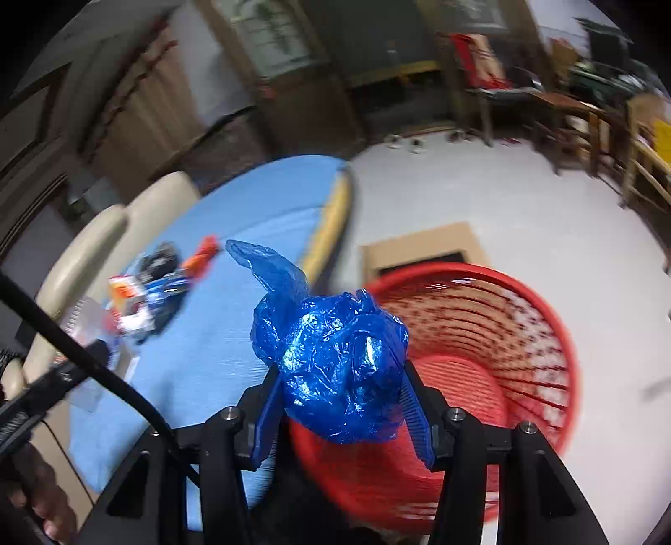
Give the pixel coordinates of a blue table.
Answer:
x=218, y=319
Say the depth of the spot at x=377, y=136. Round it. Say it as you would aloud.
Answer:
Two hundred thirty centimetres.
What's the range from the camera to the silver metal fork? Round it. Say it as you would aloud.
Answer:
Not in frame.
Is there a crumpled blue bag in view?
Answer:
Yes.
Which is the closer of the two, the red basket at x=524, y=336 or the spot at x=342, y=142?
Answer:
The red basket at x=524, y=336.
